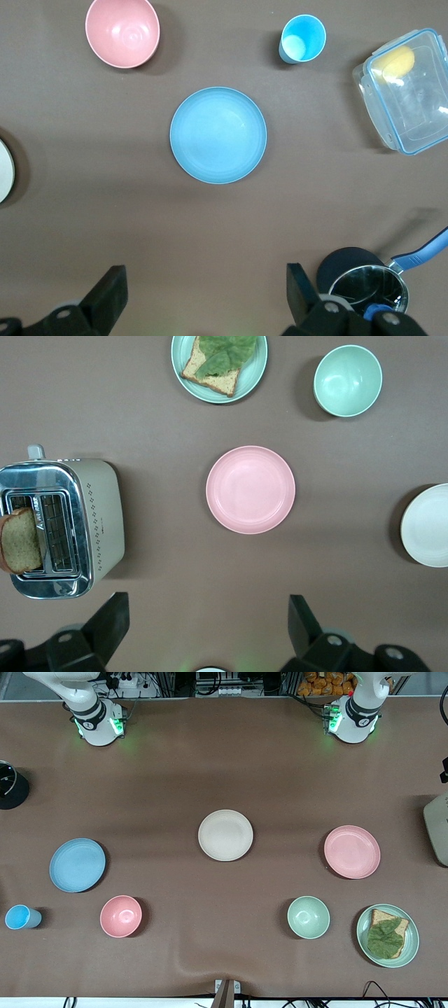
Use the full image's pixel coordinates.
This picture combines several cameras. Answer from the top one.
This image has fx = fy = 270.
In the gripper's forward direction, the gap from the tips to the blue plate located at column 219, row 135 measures 0.426 m.
